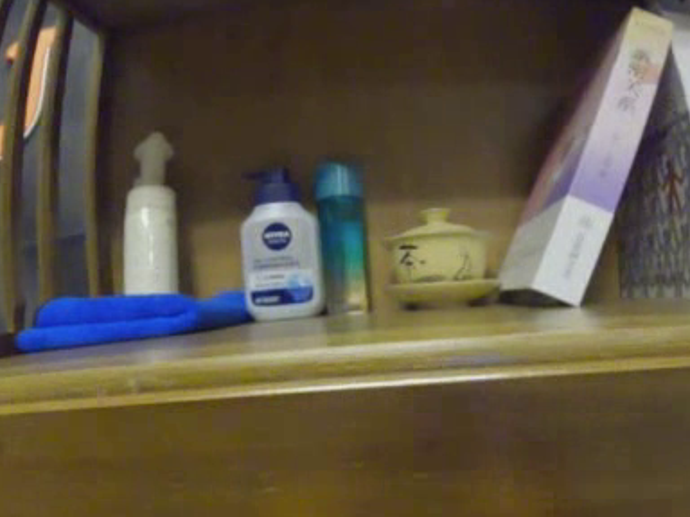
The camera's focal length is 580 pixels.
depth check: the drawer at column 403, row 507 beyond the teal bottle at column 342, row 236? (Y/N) N
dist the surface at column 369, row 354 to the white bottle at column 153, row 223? about 36.5 centimetres
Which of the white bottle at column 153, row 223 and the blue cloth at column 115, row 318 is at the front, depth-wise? the blue cloth
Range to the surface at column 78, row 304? about 36.5 centimetres
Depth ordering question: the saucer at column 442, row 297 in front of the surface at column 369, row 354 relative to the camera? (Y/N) N
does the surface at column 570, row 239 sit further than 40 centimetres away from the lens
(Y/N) N
